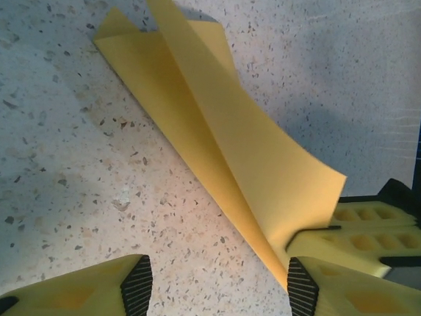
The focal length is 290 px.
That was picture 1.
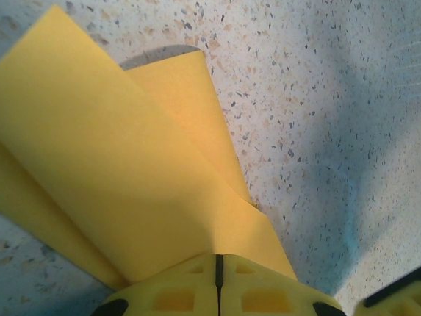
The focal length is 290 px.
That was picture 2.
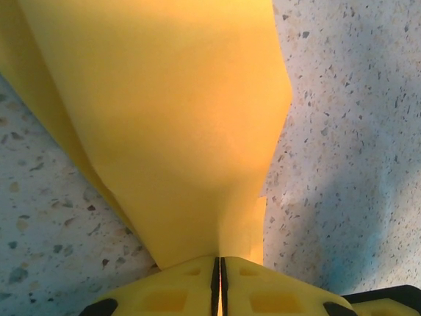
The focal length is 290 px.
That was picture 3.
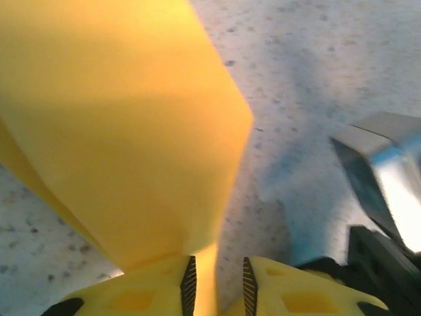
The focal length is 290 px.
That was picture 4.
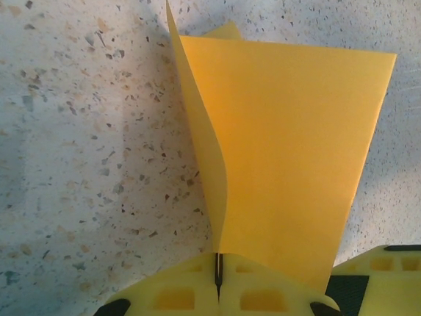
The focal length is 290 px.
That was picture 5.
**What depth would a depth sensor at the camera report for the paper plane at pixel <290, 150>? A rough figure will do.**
11 cm

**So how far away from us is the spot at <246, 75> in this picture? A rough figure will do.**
11 cm

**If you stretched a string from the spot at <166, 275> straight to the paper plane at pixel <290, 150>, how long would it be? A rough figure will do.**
6 cm

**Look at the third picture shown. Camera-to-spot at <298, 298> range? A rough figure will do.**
6 cm

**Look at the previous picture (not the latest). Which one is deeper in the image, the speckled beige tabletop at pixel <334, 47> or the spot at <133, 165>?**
the speckled beige tabletop at pixel <334, 47>

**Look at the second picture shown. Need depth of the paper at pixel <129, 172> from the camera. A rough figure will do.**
8 cm

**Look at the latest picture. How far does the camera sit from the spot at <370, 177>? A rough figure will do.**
23 cm

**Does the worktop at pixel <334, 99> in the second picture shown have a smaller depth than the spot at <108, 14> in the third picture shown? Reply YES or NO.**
NO

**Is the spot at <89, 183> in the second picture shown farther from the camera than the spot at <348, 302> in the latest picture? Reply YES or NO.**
NO

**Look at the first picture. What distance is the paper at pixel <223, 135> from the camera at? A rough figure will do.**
11 cm

